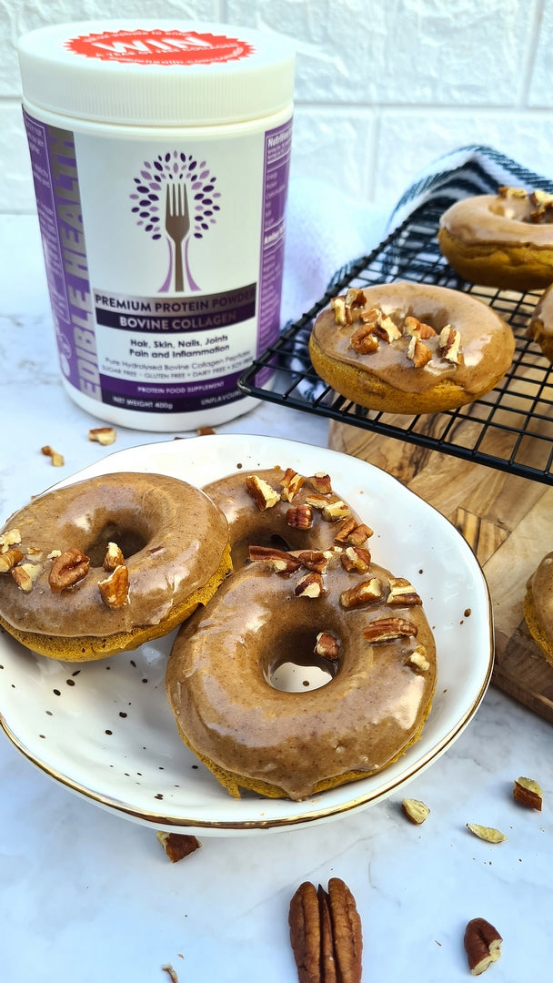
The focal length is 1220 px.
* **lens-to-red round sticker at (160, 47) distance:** 46.3cm
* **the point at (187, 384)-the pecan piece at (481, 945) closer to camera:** the pecan piece at (481, 945)
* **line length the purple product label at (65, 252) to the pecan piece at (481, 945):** 29.8cm
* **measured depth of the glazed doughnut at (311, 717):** 36.0cm
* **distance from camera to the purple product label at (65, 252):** 48.5cm
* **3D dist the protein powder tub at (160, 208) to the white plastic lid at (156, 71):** 5.2cm
